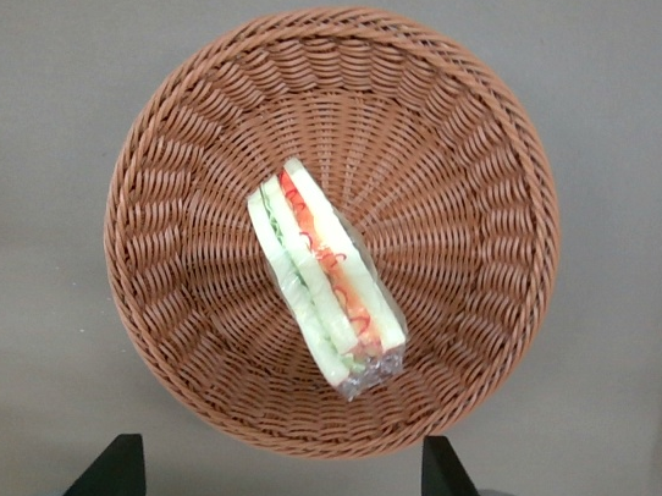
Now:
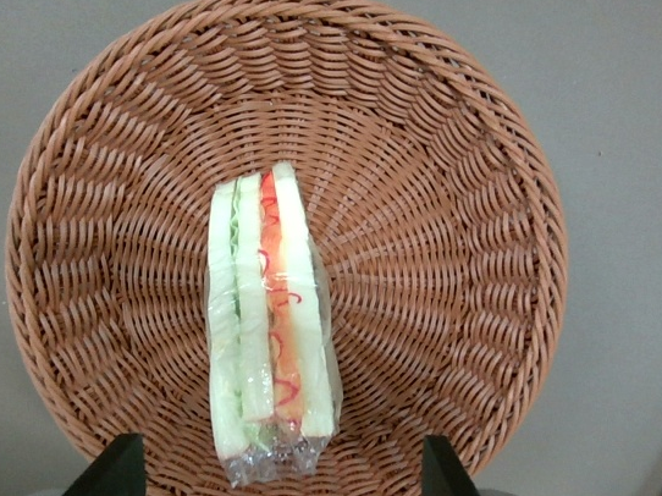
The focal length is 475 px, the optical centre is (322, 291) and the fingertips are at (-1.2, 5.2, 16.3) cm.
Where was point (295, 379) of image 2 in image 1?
[364, 312]
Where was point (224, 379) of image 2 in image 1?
[314, 332]
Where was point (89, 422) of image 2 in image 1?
[224, 410]
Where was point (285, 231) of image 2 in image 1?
[313, 211]
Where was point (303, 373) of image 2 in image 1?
[368, 305]
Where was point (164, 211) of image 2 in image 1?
[214, 233]
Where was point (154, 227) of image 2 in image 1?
[211, 249]
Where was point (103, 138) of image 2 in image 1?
[151, 197]
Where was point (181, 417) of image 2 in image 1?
[288, 385]
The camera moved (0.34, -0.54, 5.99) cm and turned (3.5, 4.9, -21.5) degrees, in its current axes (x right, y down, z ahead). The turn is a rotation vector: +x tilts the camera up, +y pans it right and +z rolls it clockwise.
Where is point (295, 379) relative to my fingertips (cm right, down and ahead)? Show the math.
In image 1: (364, 312)
Lens distortion: small
With the camera's turn undone = (364, 312) rotated by (-3.5, -4.9, 21.5) degrees = (308, 347)
Disparity in y = 347 − 379 = -32 px
Pixels from centre = 347 − 291 = 56 px
Depth = (focal length × move down − pixels from centre × move ahead) ÷ disparity = (475 × (-0.54) − 56 × 5.99) ÷ (-32) = (-256.5 − 335.44) ÷ (-32) = -591.94 ÷ (-32) = 18.5 cm
Right of the camera = (x − centre x) × depth ÷ focal length = (295 − 322) × 18.5 ÷ 475 = -1.1 cm
Down from the camera = (y − centre y) × depth ÷ focal length = (379 − 291) × 18.5 ÷ 475 = 3.4 cm
Offset = (right, down, depth) − fingertips = (-1.1, 3.4, 18.5) − (-1.2, 5.2, 16.3) = (0.1, -1.8, 2.2) cm
Between the fingers? no
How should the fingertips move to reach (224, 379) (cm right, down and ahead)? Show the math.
In image 1: (314, 332)
Lens distortion: small
With the camera's turn undone = (314, 332) rotated by (-3.5, -4.9, 21.5) degrees = (254, 348)
Disparity in y = 348 − 379 = -31 px
Pixels from centre = 348 − 291 = 57 px
Depth = (focal length × move down − pixels from centre × move ahead) ÷ disparity = (475 × (-0.54) − 57 × 5.99) ÷ (-31) = (-256.5 − 341.43) ÷ (-31) = -597.93 ÷ (-31) = 19.3 cm
Right of the camera = (x − centre x) × depth ÷ focal length = (224 − 322) × 19.3 ÷ 475 = -4.0 cm
Down from the camera = (y − centre y) × depth ÷ focal length = (379 − 291) × 19.3 ÷ 475 = 3.6 cm
Offset = (right, down, depth) − fingertips = (-4.0, 3.6, 19.3) − (-1.2, 5.2, 16.3) = (-2.8, -1.6, 3.0) cm
Between the fingers? no
